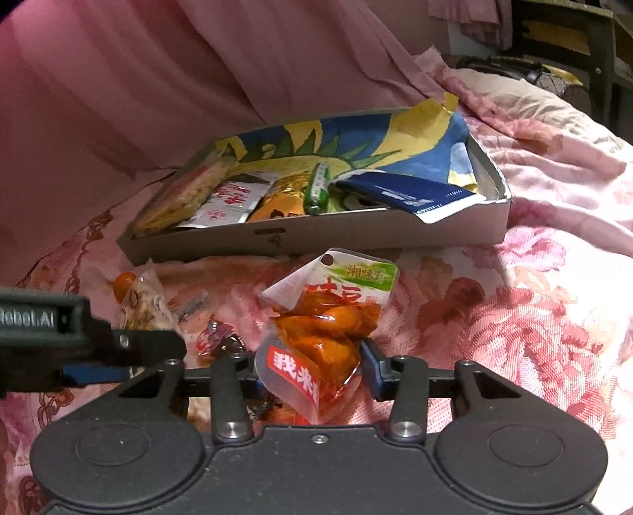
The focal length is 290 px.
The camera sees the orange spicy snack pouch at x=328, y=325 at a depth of 13.3 cm.
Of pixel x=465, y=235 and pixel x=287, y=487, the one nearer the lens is pixel x=287, y=487.
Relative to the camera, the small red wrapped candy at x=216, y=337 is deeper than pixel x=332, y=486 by 14.6 cm.
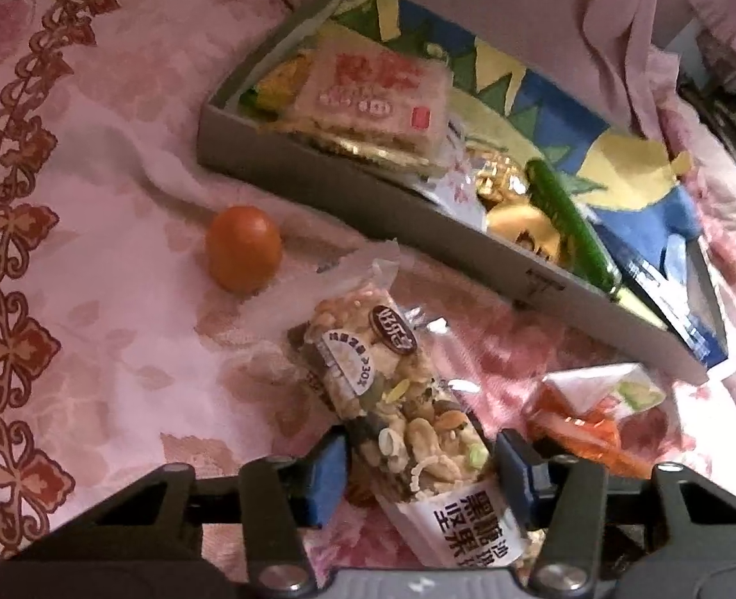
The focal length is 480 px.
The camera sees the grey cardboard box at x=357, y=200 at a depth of 21.1 cm.
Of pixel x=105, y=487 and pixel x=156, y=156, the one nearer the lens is pixel x=105, y=487.
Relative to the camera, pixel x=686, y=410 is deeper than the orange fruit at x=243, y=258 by 10.7 cm.
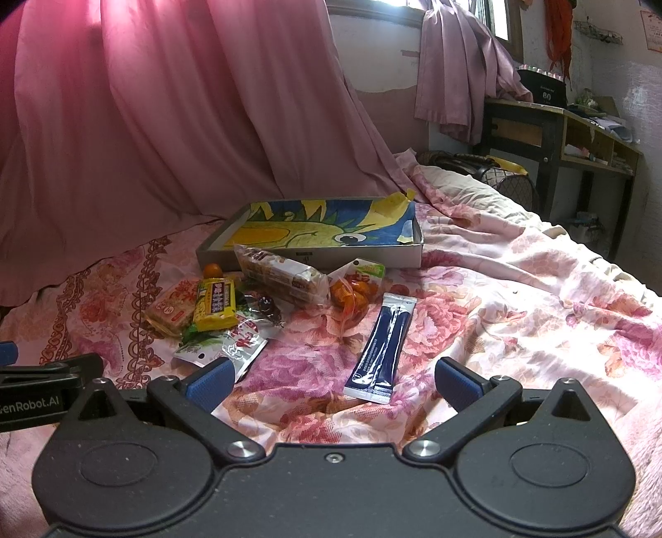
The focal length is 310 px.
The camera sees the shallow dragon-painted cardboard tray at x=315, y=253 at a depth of 42.8 cm.
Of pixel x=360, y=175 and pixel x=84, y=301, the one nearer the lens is pixel x=84, y=301.
